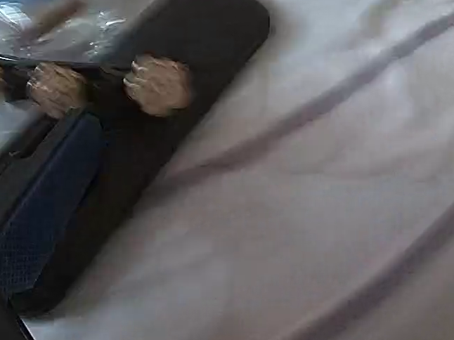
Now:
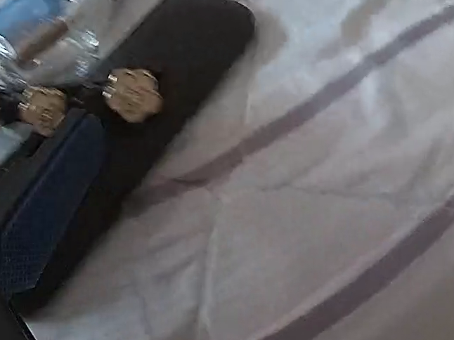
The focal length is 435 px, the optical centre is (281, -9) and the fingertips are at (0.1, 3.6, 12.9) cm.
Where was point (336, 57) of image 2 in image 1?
[357, 49]
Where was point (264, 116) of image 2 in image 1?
[290, 104]
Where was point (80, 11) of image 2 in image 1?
out of view
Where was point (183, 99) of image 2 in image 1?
[205, 86]
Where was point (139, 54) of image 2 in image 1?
[158, 39]
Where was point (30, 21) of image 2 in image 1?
out of view
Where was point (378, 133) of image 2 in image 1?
[404, 122]
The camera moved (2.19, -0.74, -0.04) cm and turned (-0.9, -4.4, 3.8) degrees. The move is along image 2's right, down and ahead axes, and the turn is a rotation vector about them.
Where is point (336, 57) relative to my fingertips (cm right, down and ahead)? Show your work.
In image 1: (357, 49)
Lens distortion: small
With the camera's turn undone = (357, 49) rotated by (0.9, 4.4, -3.8) degrees = (395, 37)
Parallax in x = 395 - 336 = 59 px
Pixels from centre = 395 - 281 = 114 px
Depth = (focal length * move right - pixels from centre * move ahead) / parallax = (435 * 2.19 - 114 * (-0.04)) / 59 = (952.65 - (-4.56)) / 59 = 957.21 / 59 = 16.2 cm
Right of the camera = (x - centre x) * depth / focal length = (336 - 281) * 16.2 / 435 = 2.0 cm
Down from the camera = (y - centre y) * depth / focal length = (57 - (-9)) * 16.2 / 435 = 2.5 cm
Offset = (right, down, depth) - fingertips = (2.0, 2.5, 16.2) - (0.1, 3.6, 12.9) = (1.9, -1.1, 3.3) cm
Would closing now pinch that exact spot? no
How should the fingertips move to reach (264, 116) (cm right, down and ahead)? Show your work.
In image 1: (290, 104)
Lens distortion: small
With the camera's turn undone = (290, 104) rotated by (0.9, 4.4, -3.8) degrees = (331, 95)
Parallax in x = 331 - 264 = 67 px
Pixels from centre = 331 - 281 = 50 px
Depth = (focal length * move right - pixels from centre * move ahead) / parallax = (435 * 2.19 - 50 * (-0.04)) / 67 = (952.65 - (-2)) / 67 = 954.65 / 67 = 14.2 cm
Right of the camera = (x - centre x) * depth / focal length = (264 - 281) * 14.2 / 435 = -0.6 cm
Down from the camera = (y - centre y) * depth / focal length = (116 - (-9)) * 14.2 / 435 = 4.1 cm
Offset = (right, down, depth) - fingertips = (-0.6, 4.1, 14.2) - (0.1, 3.6, 12.9) = (-0.7, 0.5, 1.3) cm
Would closing now pinch that exact spot? maybe
